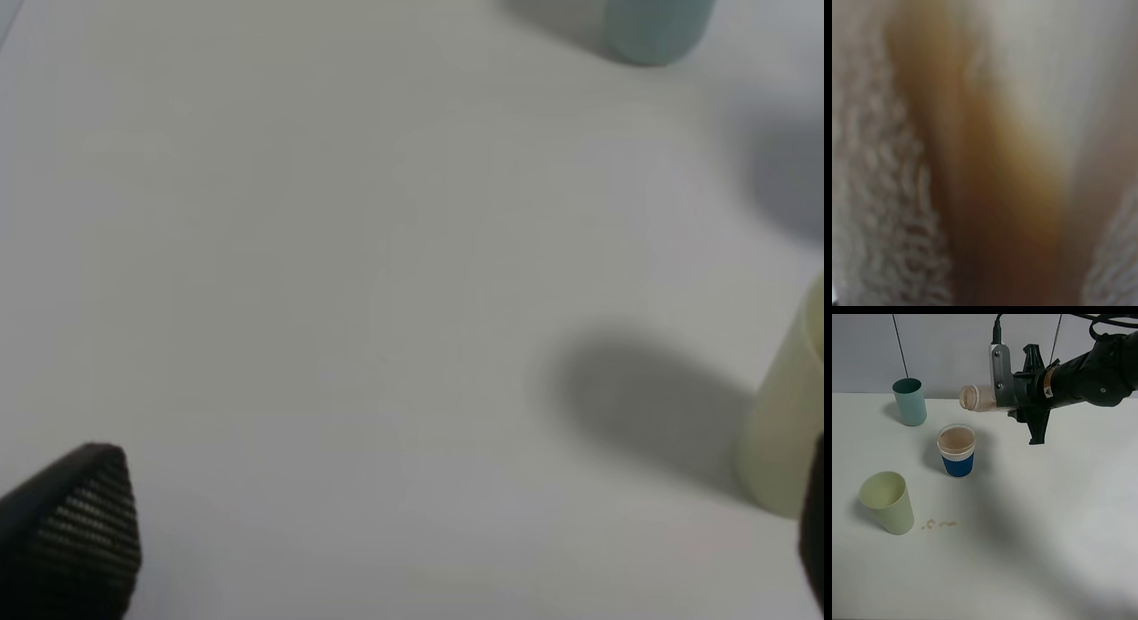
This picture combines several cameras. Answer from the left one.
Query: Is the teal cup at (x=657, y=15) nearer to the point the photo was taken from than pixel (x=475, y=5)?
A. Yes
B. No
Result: A.
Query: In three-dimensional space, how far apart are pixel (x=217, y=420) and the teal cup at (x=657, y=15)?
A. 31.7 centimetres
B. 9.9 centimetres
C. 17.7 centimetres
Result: A.
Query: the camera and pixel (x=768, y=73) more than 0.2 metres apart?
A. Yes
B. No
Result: A.
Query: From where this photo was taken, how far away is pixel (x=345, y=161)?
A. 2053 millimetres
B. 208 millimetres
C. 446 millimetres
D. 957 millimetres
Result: C.
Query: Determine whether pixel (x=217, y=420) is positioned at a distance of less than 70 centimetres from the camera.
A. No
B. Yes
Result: B.
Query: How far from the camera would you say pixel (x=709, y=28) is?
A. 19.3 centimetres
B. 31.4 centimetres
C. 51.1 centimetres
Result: C.
